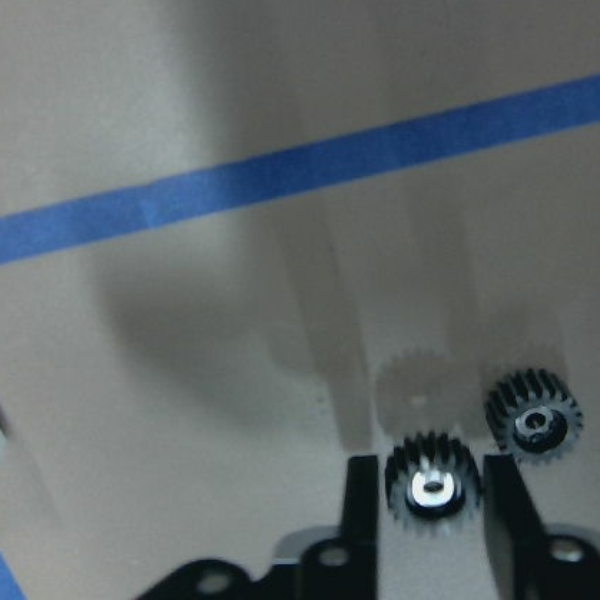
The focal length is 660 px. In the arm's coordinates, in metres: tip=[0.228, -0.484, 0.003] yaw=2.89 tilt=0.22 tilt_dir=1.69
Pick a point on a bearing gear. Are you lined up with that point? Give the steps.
Bearing gear: at (428, 487)
Going straight down, the gripper lands at: (430, 497)
Gap right in the image ≈ 0.000 m
Gap up in the image ≈ 0.002 m
Image right, in the arm's axes = (cos(yaw), sin(yaw)) = (cos(2.89), sin(2.89)) = (-0.969, 0.249)
Image up, in the arm's axes = (-sin(yaw), cos(yaw)) = (-0.249, -0.969)
Move = gap right × image right + gap up × image up = 0.000 × (-0.969, 0.249) + 0.002 × (-0.249, -0.969) = (0.000, -0.002) m
Target = tip + move = (0.228, -0.484) + (0.000, -0.002) = (0.228, -0.486) m
Distance to move = √(0.000² + (-0.002)²) = 0.002 m
Lined up (within 0.02 m)? 0.002 < 0.02, so yes
